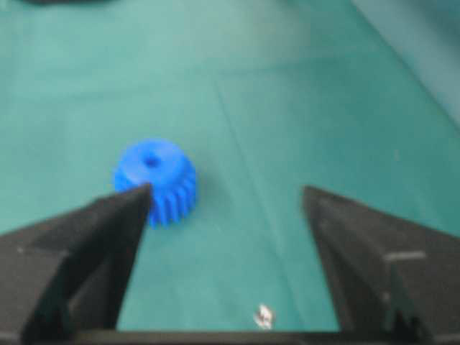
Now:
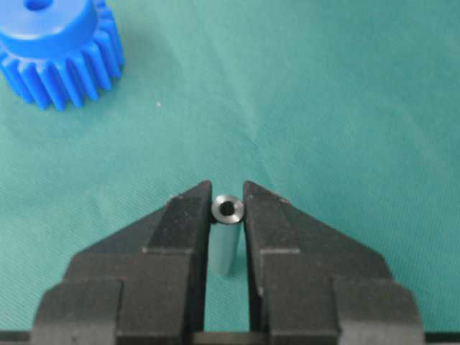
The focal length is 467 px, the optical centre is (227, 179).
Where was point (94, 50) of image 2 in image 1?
[182, 192]
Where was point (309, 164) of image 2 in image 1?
[317, 276]
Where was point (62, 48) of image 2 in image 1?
[163, 189]
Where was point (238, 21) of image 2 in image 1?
[274, 173]
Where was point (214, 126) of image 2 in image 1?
[255, 245]
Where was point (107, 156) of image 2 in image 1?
[183, 260]
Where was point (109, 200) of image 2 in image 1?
[184, 290]
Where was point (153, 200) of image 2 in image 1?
[212, 292]
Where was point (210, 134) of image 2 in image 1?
[252, 251]
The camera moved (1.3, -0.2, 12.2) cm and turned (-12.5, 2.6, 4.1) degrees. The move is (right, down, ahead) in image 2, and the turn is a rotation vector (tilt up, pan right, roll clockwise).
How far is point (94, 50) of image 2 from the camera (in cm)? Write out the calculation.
Same point in image 1: (182, 192)
Lens distortion: small
Corrected for the turn = (182, 192) rotated by (12.5, -2.6, -4.1) degrees = (157, 93)
Disparity in x = 157 − 94 = 63 px
Pixels from centre = 157 − 227 = -70 px
Depth = (focal length × move right − pixels from centre × move ahead) ÷ disparity = (467 × 1.3 − (-70) × 12.2) ÷ 63 = (607.1 − (-854)) ÷ 63 = 1461.1 ÷ 63 = 23.2 cm
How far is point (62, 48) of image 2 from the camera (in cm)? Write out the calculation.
Same point in image 1: (163, 189)
Lens distortion: small
Corrected for the turn = (163, 189) rotated by (12.5, -2.6, -4.1) degrees = (137, 91)
Disparity in x = 137 − 62 = 75 px
Pixels from centre = 137 − 227 = -90 px
Depth = (focal length × move right − pixels from centre × move ahead) ÷ disparity = (467 × 1.3 − (-90) × 12.2) ÷ 75 = (607.1 − (-1098)) ÷ 75 = 1705.1 ÷ 75 = 22.7 cm
